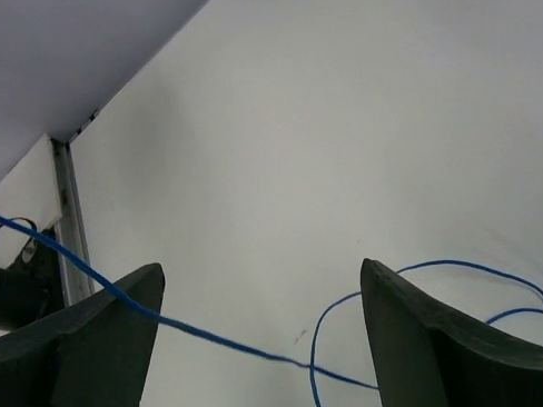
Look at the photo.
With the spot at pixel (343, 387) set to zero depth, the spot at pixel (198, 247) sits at 12.2 centimeters.
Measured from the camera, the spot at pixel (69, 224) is 53.3 centimeters away.
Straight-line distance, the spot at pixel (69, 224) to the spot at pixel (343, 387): 40.0 centimeters.
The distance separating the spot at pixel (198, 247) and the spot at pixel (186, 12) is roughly 37.9 centimeters.
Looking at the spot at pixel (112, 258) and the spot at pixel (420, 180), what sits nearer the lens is the spot at pixel (420, 180).
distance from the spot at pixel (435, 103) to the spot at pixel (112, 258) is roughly 34.4 centimeters
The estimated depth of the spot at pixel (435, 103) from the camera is 31.5 centimeters.
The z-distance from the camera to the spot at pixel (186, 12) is 61.5 centimeters.
